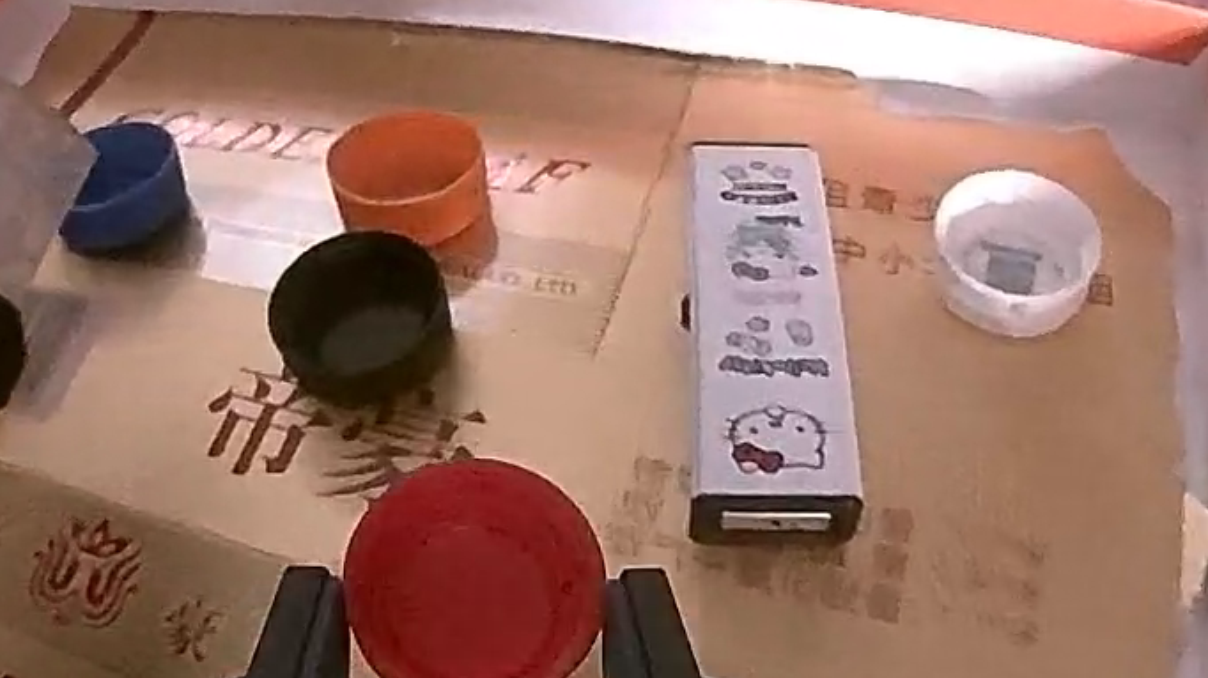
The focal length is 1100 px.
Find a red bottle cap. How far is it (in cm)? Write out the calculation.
Pixel: (468, 570)
Opposite edges: (383, 495), (565, 677)
Span in pixels = sqrt((565 - 383)**2 + (677 - 495)**2) = 257 px
Actual span ~ 3.1 cm
Depth = focal length * actual span / span in pixels = 1100 * 3.1 / 257 = 13.3 cm
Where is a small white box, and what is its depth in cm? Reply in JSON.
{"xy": [773, 459], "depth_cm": 15.0}
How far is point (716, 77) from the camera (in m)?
0.225
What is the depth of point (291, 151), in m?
0.233
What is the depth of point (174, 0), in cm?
27.2
